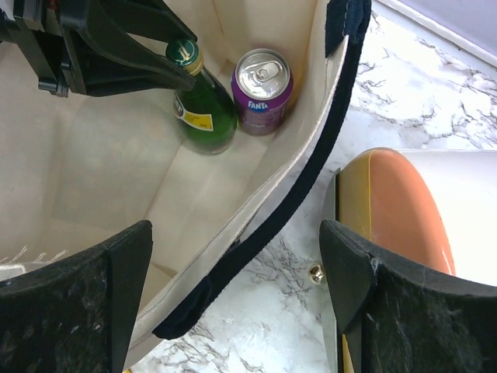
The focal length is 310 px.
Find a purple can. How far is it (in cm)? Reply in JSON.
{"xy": [261, 79], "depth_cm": 30.2}
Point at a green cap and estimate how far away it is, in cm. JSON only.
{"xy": [183, 52], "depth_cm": 23.1}
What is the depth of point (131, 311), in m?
0.119
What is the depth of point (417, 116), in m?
0.412
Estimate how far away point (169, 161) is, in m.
0.404
